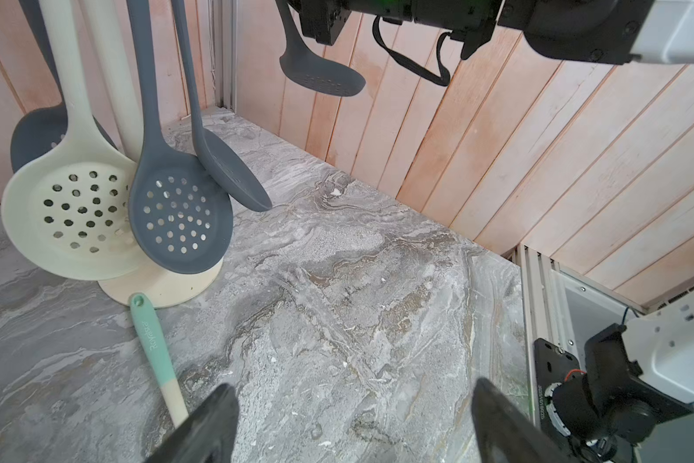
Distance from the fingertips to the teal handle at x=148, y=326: 0.310 meters.
